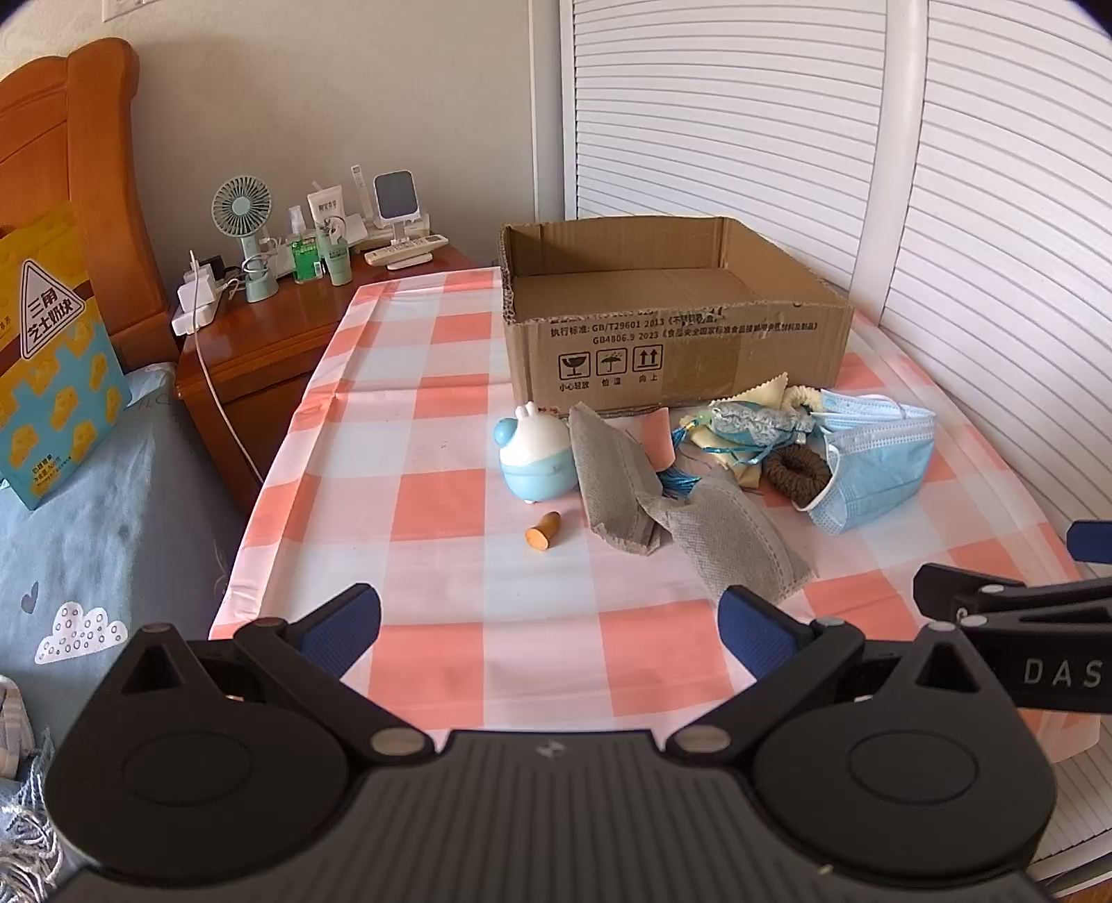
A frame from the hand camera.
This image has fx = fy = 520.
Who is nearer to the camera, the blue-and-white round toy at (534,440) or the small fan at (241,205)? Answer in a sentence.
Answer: In the comparison between the blue-and-white round toy at (534,440) and the small fan at (241,205), the closer to the camera is the blue-and-white round toy.
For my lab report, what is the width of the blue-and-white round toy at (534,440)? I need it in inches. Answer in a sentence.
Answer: The real width of the blue-and-white round toy at (534,440) is roughly 1.6 inches.
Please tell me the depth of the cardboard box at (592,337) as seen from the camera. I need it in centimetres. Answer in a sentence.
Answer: The depth of the cardboard box at (592,337) is 31.3 centimetres.
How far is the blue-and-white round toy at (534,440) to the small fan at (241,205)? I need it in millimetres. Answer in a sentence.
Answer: Measured in 3D, the distance from the blue-and-white round toy at (534,440) to the small fan at (241,205) is 715 millimetres.
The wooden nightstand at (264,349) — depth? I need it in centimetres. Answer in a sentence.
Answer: The distance from the camera to the wooden nightstand at (264,349) is 59.4 centimetres.
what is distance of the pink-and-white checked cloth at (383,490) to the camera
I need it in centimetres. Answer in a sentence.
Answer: Measured from the camera, the pink-and-white checked cloth at (383,490) is 31.3 centimetres away.
